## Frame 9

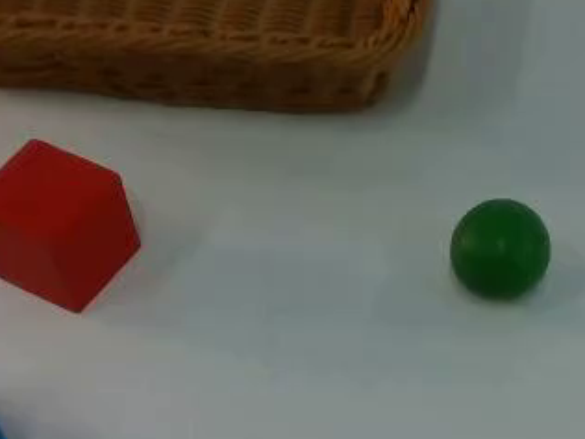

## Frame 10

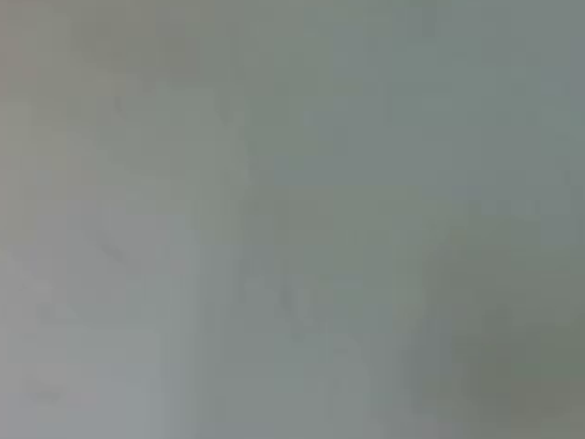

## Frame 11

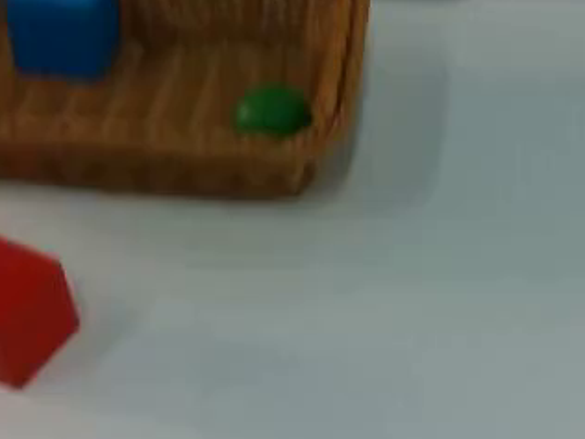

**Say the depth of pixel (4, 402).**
21.3 inches

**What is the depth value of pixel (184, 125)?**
26.5 inches

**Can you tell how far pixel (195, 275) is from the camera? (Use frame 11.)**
23.6 inches

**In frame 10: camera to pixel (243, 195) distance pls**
6.9 inches

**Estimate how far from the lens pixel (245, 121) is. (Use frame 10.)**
6.9 inches

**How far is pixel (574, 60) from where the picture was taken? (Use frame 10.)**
6.6 inches

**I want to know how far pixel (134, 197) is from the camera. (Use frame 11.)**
25.5 inches

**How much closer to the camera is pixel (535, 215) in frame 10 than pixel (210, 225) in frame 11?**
18.1 inches

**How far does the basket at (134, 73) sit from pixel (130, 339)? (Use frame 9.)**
6.2 inches

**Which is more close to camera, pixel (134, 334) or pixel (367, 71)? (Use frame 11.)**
pixel (134, 334)

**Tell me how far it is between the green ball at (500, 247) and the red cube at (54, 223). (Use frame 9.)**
7.4 inches

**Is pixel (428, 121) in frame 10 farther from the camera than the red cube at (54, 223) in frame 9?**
no

